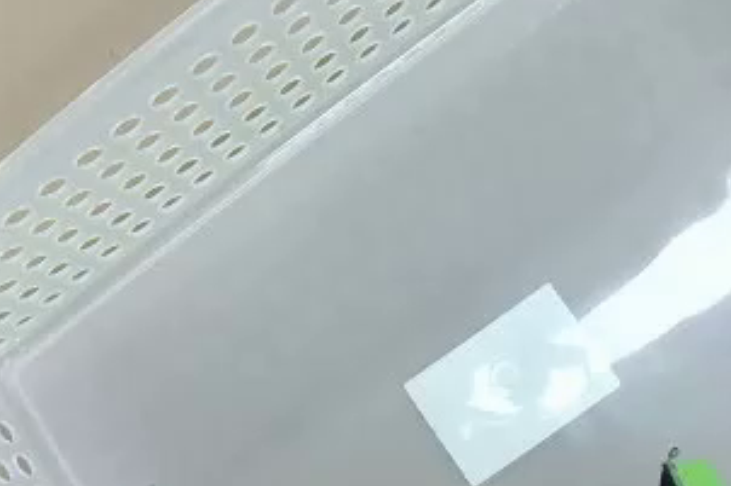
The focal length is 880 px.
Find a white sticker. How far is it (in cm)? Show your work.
Location: (528, 373)
Edge pixels: (439, 436), (584, 334)
Apparent span = √((584 - 439)² + (436 - 334)²) = 177 px
Real span ≈ 4.9 cm
Depth = focal length · real span / apparent span = 880 · 4.9 / 177 = 24.4 cm
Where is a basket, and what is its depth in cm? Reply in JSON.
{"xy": [637, 131], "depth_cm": 24.2}
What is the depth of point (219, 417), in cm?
24.8
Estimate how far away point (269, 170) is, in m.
0.26
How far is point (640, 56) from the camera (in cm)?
24.5
